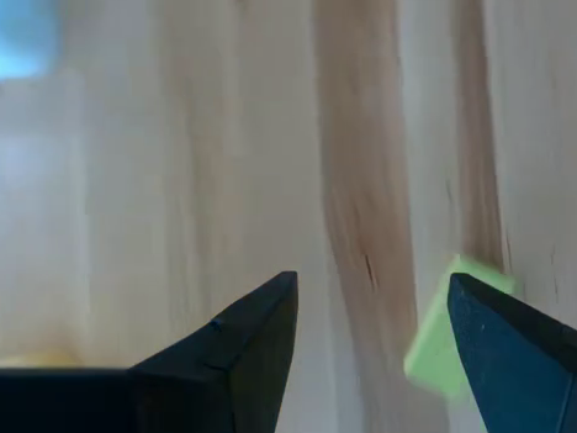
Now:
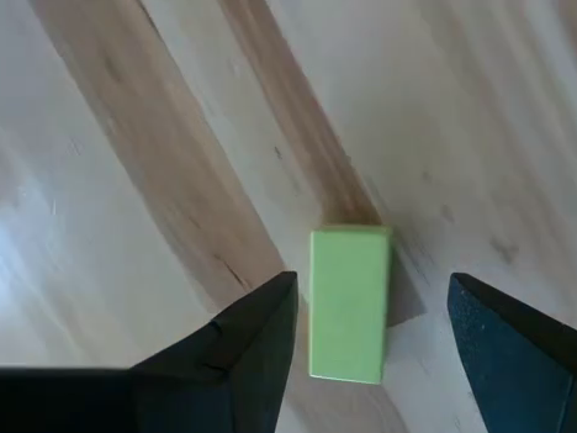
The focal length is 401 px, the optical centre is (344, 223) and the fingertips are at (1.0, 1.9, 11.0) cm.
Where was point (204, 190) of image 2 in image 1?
[377, 193]
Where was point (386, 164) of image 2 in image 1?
[525, 229]
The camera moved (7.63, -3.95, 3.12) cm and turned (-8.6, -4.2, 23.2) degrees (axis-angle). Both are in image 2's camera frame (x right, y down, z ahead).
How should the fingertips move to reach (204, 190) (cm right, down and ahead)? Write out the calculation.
Same point in image 1: (377, 193)
Lens distortion: small
With the camera's turn undone = (377, 193) rotated by (8.6, 4.2, -23.2) degrees = (380, 115)
Disparity in x = 380 - 204 = 176 px
Pixels from centre = 380 - 344 = 36 px
Depth = (focal length · move right - pixels from centre · move ahead) / disparity = (401 · 7.63 - 36 · 3.12) / 176 = (3059.63 - 112.32) / 176 = 2947.31 / 176 = 16.7 cm
Right of the camera = (x - centre x) · depth / focal length = (204 - 344) · 16.7 / 401 = -5.8 cm
Down from the camera = (y - centre y) · depth / focal length = (190 - 223) · 16.7 / 401 = -1.4 cm
From the fingertips = (right, down, depth) - fingertips = (-5.8, -1.4, 16.7) - (1.0, 1.9, 11.0) = (-6.8, -3.3, 5.7) cm
Between the fingers? no
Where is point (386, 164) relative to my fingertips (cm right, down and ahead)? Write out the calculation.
Same point in image 1: (525, 229)
Lens distortion: small
With the camera's turn undone = (525, 229) rotated by (8.6, 4.2, -23.2) degrees = (540, 86)
Disparity in x = 540 - 386 = 154 px
Pixels from centre = 540 - 344 = 196 px
Depth = (focal length · move right - pixels from centre · move ahead) / disparity = (401 · 7.63 - 196 · 3.12) / 154 = (3059.63 - 611.52) / 154 = 2448.11 / 154 = 15.9 cm
Right of the camera = (x - centre x) · depth / focal length = (386 - 344) · 15.9 / 401 = 1.7 cm
Down from the camera = (y - centre y) · depth / focal length = (164 - 223) · 15.9 / 401 = -2.3 cm
From the fingertips = (right, down, depth) - fingertips = (1.7, -2.3, 15.9) - (1.0, 1.9, 11.0) = (0.7, -4.2, 4.9) cm
Between the fingers? no
